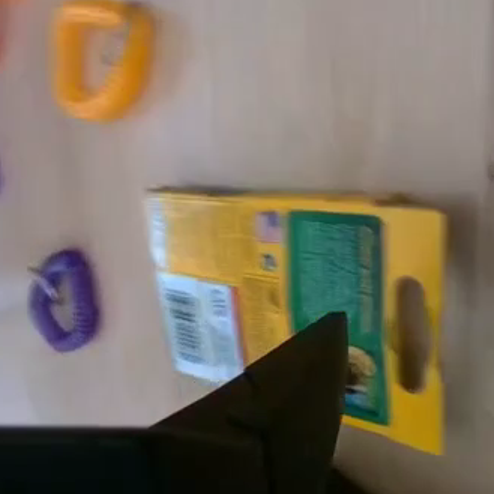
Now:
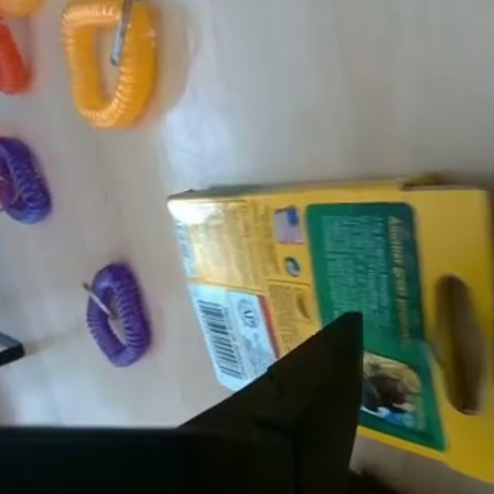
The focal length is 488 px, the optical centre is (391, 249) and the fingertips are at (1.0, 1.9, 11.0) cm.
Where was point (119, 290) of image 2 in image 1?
[73, 275]
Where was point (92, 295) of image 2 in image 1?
[39, 279]
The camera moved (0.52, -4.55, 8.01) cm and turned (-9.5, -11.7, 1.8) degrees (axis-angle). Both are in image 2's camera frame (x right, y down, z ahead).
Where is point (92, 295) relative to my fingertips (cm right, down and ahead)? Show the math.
Same point in image 1: (39, 279)
Lens distortion: small
With the camera's turn undone = (39, 279) rotated by (9.5, 11.7, -1.8) degrees = (172, 207)
Parallax in y = 207 − 295 = -88 px
Pixels from centre = 207 − 249 = -42 px
Depth = (focal length × move down − pixels from centre × move ahead) ÷ parallax = (488 × (-4.55) − (-42) × 8.01) ÷ (-88) = (-2220.4 − (-336.42)) ÷ (-88) = -1883.98 ÷ (-88) = 21.4 cm
Right of the camera ≈ -13.3 cm
Down from the camera ≈ 2.0 cm
Offset = (right, down, depth) − fingertips = (-13.3, 2.0, 21.4) − (1.0, 1.9, 11.0) = (-14.3, 0.1, 10.4) cm
If I closed now, would that point be between the fingertips? no
